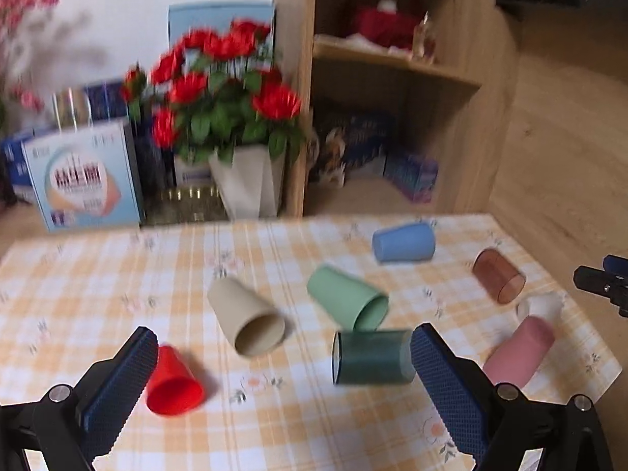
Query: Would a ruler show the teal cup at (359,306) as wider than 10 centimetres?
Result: nope
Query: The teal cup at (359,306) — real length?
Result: 12.1 centimetres.
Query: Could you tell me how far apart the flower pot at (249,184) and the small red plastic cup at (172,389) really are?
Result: Roughly 41.2 centimetres.
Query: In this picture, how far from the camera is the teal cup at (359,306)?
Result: Roughly 36.8 centimetres.
